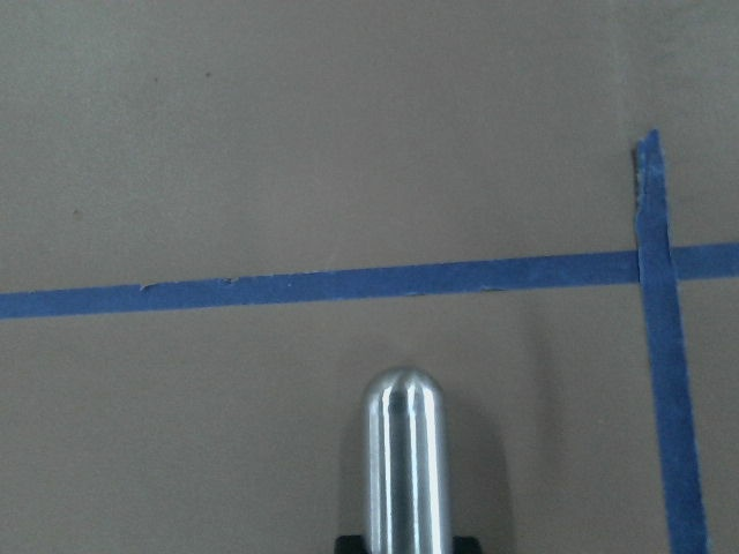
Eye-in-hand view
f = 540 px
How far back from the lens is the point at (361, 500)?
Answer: 16.5 centimetres
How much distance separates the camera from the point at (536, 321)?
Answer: 16.3 centimetres
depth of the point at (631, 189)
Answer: 16.3 centimetres
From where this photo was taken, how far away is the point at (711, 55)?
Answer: 16.4 centimetres
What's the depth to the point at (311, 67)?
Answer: 19.1 centimetres
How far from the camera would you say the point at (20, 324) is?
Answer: 20.0 centimetres
